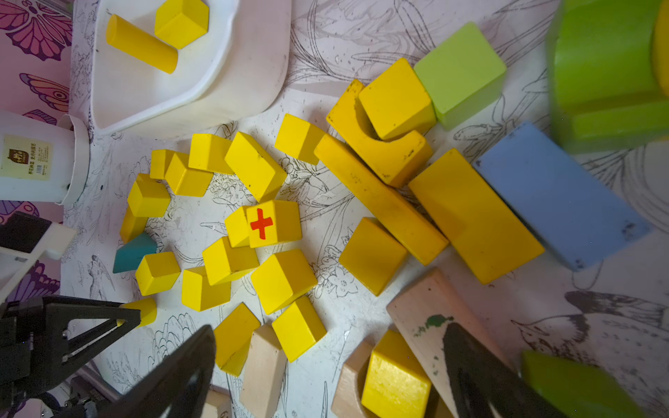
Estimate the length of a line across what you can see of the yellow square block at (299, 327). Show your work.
True span ~ 3.4 cm
Edge pixels: (278, 339), (318, 317)
Span in the image = sqrt((318 - 278)**2 + (339 - 317)**2) = 46 px
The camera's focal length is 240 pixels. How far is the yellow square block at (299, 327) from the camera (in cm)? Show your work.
Distance from the camera = focal length * true span / span in the image = 240 * 3.4 / 46 = 17.7 cm
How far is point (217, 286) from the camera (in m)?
0.215
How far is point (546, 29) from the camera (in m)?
0.119
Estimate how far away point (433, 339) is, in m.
0.112
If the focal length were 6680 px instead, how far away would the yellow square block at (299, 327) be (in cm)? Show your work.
Distance from the camera = focal length * true span / span in the image = 6680 * 3.4 / 46 = 493.7 cm
